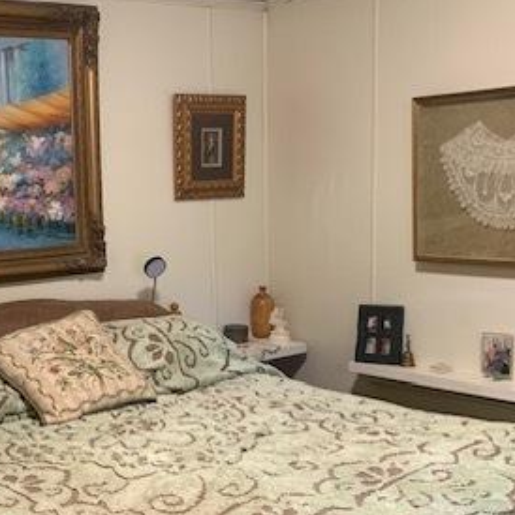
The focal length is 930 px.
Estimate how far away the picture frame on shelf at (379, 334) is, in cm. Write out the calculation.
Opposite edges: (379, 304), (379, 364)
Actual size ≈ 24.3 cm
Size in pixels = 364 - 304 = 60 px
Depth = focal length · actual size / size in pixels = 930 · 24.3 / 60 = 376.6 cm
